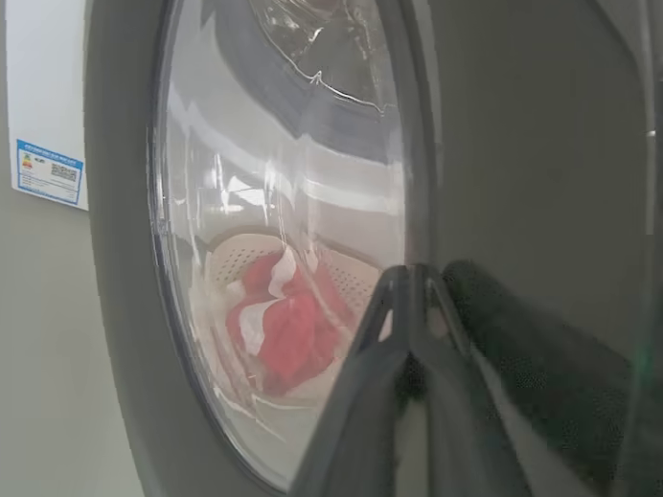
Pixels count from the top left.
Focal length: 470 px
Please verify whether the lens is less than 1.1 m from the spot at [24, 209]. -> Yes.
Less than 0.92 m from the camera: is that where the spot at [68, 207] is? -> Yes.
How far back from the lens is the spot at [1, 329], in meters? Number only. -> 0.611
